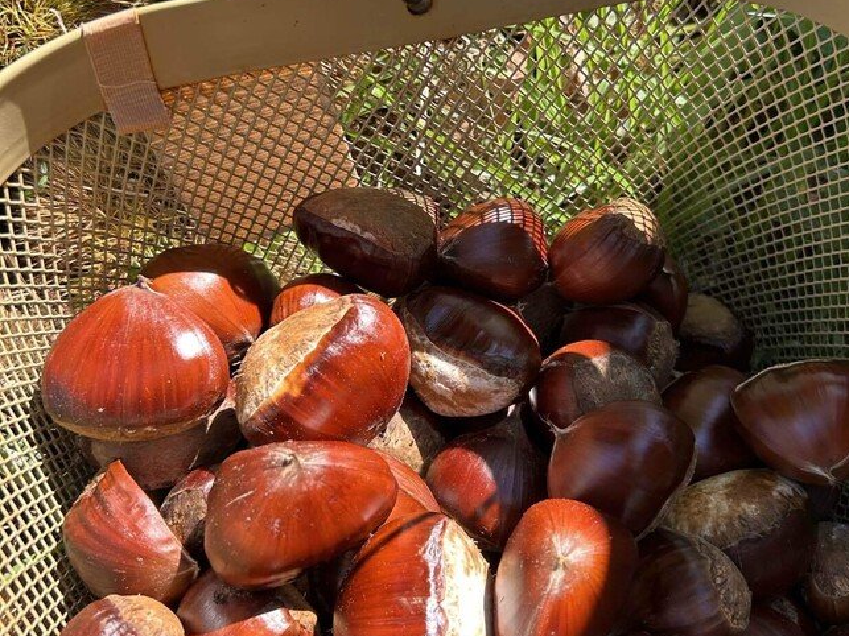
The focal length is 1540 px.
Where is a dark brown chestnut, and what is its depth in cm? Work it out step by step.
Position in the image: (134, 368)
Endpoints: (41, 383), (225, 354)
Size in the image = sqrt((225 - 41)**2 + (383 - 354)**2) = 186 px
True size ~ 3.3 cm
Depth = focal length * true size / size in the image = 1540 * 3.3 / 186 = 27.3 cm
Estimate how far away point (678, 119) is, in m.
0.329
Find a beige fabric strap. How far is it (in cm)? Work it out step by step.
Position in the image: (124, 73)
Endpoints: (106, 17), (145, 128)
Size in the image = sqrt((145 - 106)**2 + (128 - 17)**2) = 118 px
True size ~ 2.2 cm
Depth = focal length * true size / size in the image = 1540 * 2.2 / 118 = 28.7 cm
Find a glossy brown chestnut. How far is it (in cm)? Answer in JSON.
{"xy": [411, 619], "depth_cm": 25.4}
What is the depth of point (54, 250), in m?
0.302
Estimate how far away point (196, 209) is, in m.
0.327
